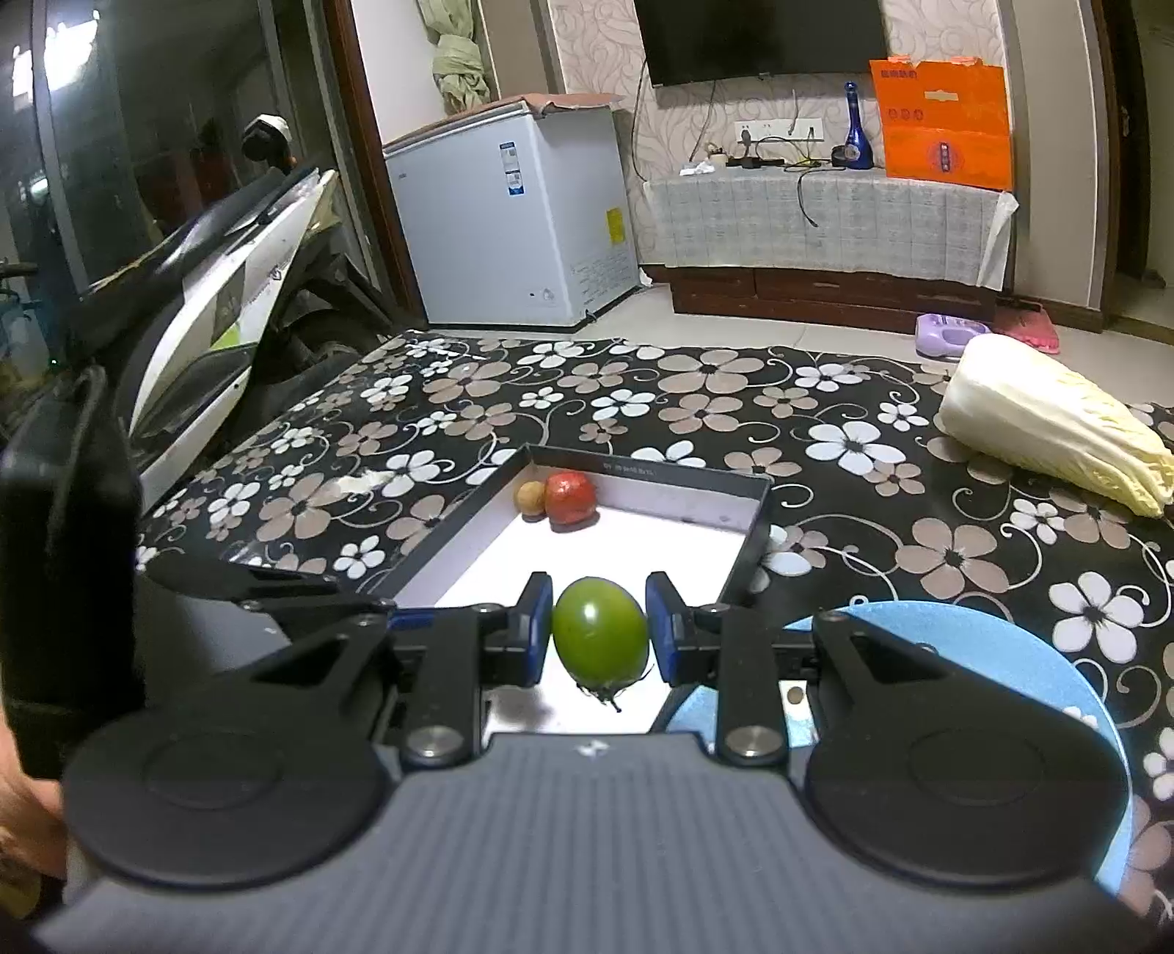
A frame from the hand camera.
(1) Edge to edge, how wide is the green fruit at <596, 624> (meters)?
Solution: ~0.023 m.
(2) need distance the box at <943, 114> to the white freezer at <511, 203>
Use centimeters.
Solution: ~144.4 cm.
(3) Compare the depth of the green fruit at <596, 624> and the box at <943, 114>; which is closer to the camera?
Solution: The green fruit.
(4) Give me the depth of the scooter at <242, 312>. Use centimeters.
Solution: ~96.7 cm.
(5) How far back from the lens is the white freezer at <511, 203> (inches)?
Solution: ~69.3 in.
